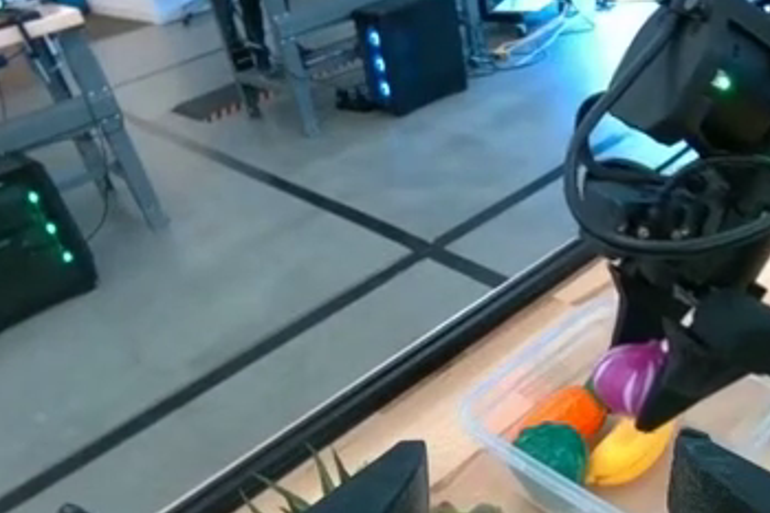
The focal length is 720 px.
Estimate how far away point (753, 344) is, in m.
0.34
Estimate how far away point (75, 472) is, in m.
1.81
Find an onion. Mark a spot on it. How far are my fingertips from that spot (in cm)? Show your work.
Where the fingertips would meet: at (543, 468), depth ≈ 11.0 cm
Onion: at (632, 377), depth ≈ 42.3 cm
Ahead = object depth − fingertip depth = 42.3 − 11.0 = 31.3 cm
Right of the fingertips ≈ 8.2 cm
Down from the fingertips ≈ 0.1 cm
Straight-line distance = √(ahead² + right² + down²) = √(31.3² + 8.2² + 0.1²) = 32.4 cm
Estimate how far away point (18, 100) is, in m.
3.23
